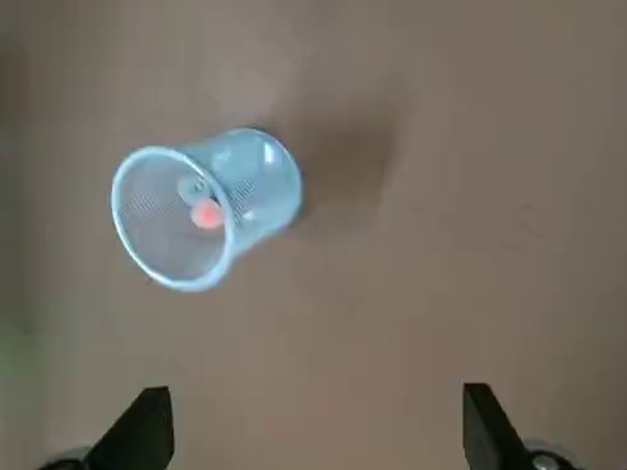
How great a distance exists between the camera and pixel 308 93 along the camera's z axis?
344 mm

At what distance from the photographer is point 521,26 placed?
0.273 metres

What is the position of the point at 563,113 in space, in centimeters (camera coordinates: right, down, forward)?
(14.8, -7.2, 27.9)

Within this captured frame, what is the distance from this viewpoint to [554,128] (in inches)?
11.18

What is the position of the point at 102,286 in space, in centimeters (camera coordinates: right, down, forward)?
(-20.6, 5.0, 50.3)

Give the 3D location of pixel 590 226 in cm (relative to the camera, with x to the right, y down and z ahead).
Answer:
(17.2, -0.5, 29.4)

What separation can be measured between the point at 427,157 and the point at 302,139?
3.63 inches

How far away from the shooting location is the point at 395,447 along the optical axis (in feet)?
1.359

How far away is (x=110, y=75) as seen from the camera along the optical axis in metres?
0.413

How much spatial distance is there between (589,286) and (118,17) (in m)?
0.398

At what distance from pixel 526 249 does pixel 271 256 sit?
0.638 feet

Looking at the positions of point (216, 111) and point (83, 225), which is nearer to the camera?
point (216, 111)

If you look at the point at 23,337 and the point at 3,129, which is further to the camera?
the point at 23,337

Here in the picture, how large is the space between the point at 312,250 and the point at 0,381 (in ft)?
1.596

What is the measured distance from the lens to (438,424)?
15.30 inches

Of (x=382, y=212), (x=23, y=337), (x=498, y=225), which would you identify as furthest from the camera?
(x=23, y=337)

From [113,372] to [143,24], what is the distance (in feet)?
1.157

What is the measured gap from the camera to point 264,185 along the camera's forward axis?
325 mm

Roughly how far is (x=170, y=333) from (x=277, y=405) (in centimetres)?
12.3

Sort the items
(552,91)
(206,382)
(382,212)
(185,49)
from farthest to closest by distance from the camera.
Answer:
(206,382) → (185,49) → (382,212) → (552,91)

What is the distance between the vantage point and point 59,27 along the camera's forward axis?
0.419 m

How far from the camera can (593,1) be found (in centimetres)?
25.4

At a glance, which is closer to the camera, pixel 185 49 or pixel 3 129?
pixel 185 49
